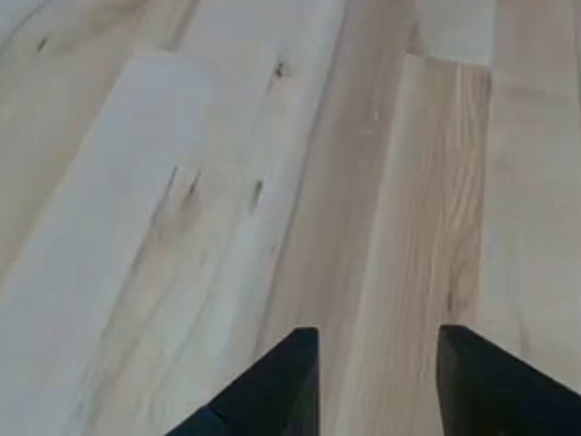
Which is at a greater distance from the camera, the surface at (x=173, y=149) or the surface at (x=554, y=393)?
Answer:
The surface at (x=173, y=149).
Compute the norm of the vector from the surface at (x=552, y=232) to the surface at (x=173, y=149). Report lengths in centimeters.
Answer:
16.4 cm.
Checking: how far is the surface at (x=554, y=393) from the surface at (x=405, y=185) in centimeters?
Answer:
20.0 cm.
